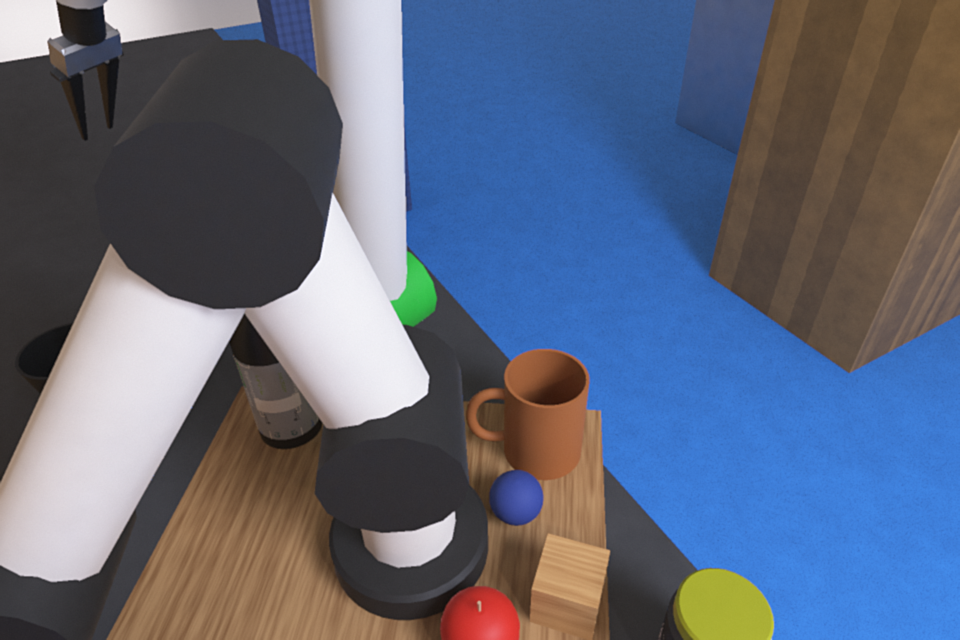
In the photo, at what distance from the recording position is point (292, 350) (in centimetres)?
39.9

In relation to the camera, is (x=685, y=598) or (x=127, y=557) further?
(x=127, y=557)

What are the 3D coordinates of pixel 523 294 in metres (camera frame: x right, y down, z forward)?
(0.134, -0.078, 2.090)

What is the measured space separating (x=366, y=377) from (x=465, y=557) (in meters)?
0.216

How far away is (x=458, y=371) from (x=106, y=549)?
267 mm

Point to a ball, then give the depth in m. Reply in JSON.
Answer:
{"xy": [516, 497], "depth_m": 0.587}

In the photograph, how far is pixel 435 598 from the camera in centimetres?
53.4

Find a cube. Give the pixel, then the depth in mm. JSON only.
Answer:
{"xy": [569, 586], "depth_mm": 516}

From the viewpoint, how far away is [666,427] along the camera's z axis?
5.464 feet

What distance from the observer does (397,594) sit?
1.739 feet

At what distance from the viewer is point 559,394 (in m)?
0.679

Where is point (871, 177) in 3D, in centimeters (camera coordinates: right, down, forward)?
(89.8, -32.7, 156.1)

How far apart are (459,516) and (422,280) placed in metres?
0.216

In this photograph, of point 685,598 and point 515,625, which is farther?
point 515,625

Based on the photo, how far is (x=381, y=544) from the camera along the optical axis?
1.753 feet

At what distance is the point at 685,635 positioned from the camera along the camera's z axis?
447 millimetres

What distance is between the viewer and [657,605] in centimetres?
55.6

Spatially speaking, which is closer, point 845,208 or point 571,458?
point 571,458

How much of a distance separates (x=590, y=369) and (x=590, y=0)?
11.971 ft
